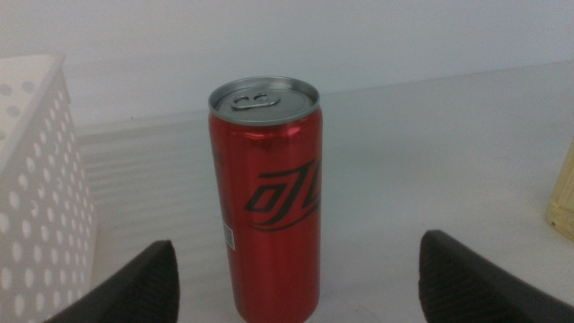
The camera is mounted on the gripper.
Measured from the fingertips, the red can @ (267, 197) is 7.3 centimeters away.
